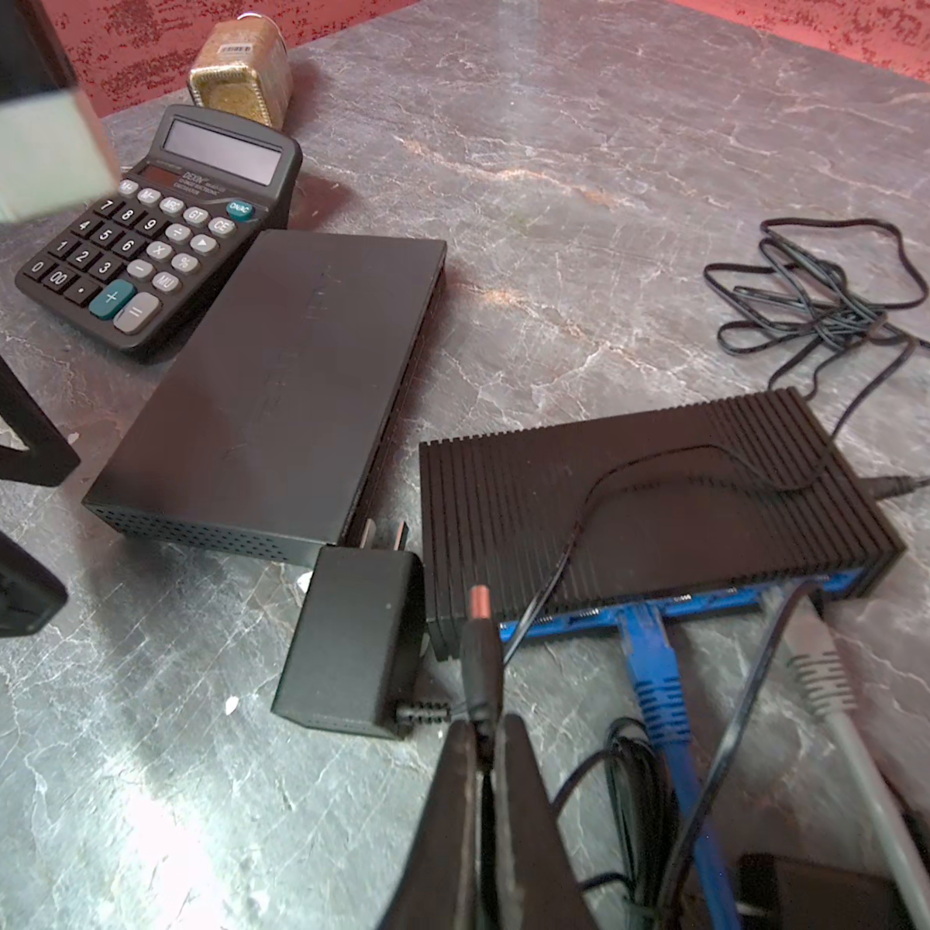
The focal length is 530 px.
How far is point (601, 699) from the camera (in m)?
0.17
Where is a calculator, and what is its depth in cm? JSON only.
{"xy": [132, 273], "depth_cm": 28.1}
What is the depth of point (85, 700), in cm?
18.0
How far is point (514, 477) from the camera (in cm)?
18.4
